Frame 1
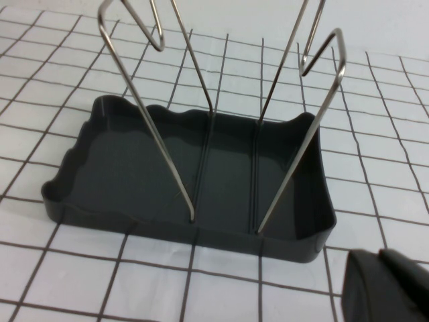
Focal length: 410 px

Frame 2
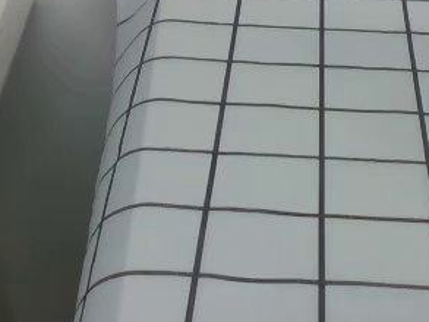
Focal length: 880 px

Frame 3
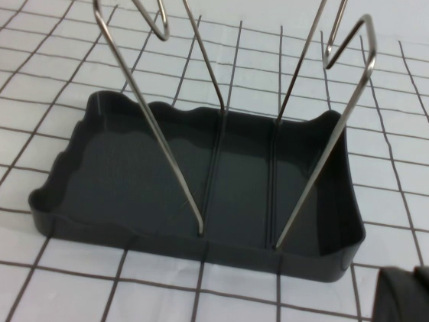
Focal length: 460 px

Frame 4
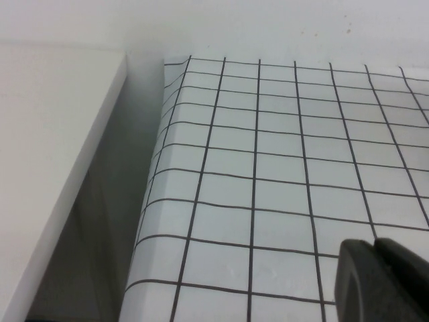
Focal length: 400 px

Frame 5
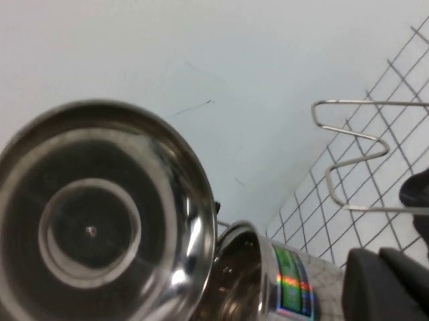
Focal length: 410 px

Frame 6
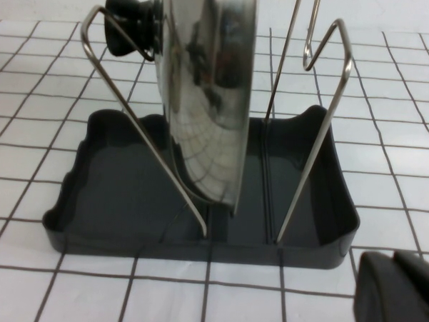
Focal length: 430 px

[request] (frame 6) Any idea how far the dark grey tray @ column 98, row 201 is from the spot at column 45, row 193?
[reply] 4 cm
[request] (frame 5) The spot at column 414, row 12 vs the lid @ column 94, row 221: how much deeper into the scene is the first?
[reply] 20 cm
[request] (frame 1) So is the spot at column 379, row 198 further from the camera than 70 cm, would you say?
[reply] no
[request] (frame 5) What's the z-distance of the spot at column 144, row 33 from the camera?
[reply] 53 cm
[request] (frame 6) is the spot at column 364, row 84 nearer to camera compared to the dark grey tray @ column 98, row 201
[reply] no
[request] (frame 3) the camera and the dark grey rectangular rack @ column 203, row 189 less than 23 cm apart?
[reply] no
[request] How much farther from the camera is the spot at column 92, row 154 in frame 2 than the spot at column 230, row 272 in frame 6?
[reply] 40 cm
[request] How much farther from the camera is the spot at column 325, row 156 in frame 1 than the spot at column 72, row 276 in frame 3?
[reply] 13 cm
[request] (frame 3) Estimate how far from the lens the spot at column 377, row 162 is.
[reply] 41 cm
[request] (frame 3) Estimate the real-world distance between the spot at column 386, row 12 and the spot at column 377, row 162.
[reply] 26 cm
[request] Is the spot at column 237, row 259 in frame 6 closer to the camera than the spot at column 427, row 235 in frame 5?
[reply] yes
